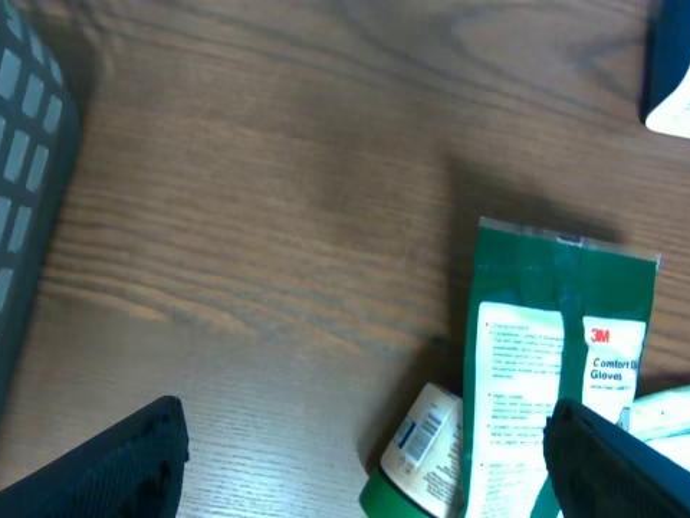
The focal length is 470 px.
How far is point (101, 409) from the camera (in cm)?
30.1
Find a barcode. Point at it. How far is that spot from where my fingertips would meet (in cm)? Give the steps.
Where the fingertips would meet: pixel (358, 425), depth: about 9.5 cm
Barcode: pixel (419, 445), depth: about 25.9 cm
Forward = object depth - fingertip depth = 25.9 - 9.5 = 16.4 cm
Right of the fingertips: about 3.2 cm
Down from the fingertips: about 7.0 cm
Straight-line distance = sqrt(forward^2 + right^2 + down^2) = sqrt(16.4^2 + 3.2^2 + 7.0^2) = 18.1 cm
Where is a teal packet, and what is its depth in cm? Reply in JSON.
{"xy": [562, 287], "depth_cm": 26.2}
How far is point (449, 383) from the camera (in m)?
0.320
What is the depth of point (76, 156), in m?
0.320
